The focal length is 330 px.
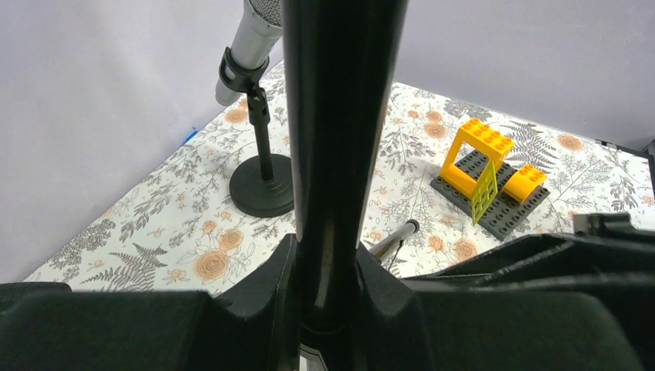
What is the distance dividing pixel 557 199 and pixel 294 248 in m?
0.521

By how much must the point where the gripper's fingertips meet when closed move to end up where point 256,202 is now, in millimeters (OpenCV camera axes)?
(-99, -1, 309)

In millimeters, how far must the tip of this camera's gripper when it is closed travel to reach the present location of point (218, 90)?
301

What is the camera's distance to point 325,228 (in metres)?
0.084

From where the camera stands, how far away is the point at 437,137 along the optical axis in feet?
1.900

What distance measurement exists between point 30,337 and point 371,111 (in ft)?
0.183

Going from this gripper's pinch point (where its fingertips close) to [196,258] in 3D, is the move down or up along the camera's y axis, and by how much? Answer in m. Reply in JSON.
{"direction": "down", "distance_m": 0.069}

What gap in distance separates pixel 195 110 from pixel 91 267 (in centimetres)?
28.3

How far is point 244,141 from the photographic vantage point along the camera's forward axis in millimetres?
555

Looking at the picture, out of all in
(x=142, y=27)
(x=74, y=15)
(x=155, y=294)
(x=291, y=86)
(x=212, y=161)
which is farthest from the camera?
(x=212, y=161)

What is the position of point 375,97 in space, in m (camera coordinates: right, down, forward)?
(0.009, -0.017, 0.061)

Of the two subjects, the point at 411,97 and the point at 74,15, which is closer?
the point at 74,15

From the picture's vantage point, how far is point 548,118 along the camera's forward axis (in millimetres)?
670

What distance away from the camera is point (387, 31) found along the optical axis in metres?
0.053

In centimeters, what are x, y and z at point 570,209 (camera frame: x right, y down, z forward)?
(35.8, 3.1, 48.8)

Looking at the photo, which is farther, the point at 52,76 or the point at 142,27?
the point at 142,27

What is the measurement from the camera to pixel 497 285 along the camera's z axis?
12.8 cm

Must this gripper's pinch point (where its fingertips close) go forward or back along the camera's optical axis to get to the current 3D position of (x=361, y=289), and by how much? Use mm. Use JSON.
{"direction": "back", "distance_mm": 52}

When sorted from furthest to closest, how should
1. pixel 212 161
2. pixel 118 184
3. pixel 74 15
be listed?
pixel 212 161
pixel 118 184
pixel 74 15

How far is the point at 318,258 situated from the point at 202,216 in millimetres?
402

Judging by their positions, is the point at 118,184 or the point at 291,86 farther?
the point at 118,184

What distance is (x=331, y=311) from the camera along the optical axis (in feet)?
0.364

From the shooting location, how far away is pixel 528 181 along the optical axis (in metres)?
0.451

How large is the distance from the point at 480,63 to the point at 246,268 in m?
0.703

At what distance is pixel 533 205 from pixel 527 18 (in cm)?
33.7

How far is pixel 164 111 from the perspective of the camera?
49.8cm

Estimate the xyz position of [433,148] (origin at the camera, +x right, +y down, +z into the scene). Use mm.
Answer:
(177, -68, 562)
